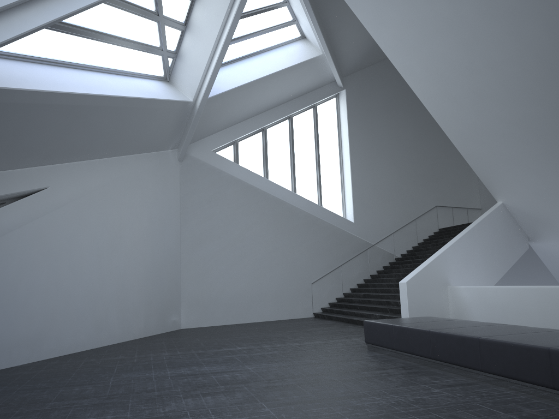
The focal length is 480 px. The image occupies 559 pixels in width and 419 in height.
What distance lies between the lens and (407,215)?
22.0 meters

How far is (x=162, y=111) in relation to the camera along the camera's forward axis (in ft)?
44.6

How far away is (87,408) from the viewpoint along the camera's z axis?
5.77 metres

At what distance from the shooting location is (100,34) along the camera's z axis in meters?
10.9

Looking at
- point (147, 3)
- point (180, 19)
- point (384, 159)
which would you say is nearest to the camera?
point (147, 3)

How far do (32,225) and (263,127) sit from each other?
426 inches

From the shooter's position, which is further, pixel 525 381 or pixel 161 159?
pixel 161 159

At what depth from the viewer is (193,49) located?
13.9m

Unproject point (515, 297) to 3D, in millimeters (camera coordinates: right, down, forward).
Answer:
(5287, 1966, 10865)

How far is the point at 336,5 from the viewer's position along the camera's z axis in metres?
16.2

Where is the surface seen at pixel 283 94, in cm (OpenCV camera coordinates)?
(16, -443, 1859)

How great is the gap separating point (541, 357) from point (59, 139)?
9781mm

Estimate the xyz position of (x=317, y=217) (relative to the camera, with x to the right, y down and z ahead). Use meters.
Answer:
(1.53, 0.34, 19.28)

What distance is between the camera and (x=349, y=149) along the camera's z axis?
20.7 meters

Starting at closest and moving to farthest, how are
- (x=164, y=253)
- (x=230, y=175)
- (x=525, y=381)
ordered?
(x=525, y=381)
(x=164, y=253)
(x=230, y=175)

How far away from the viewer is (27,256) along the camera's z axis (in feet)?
31.9

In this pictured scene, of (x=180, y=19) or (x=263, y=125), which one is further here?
(x=263, y=125)

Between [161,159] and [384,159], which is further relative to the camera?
[384,159]

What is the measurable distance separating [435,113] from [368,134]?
289 inches

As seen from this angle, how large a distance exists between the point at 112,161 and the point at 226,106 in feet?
16.4

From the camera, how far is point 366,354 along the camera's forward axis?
8.99m

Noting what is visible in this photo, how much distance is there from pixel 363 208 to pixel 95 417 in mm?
16441

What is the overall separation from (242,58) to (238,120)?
2.22 m
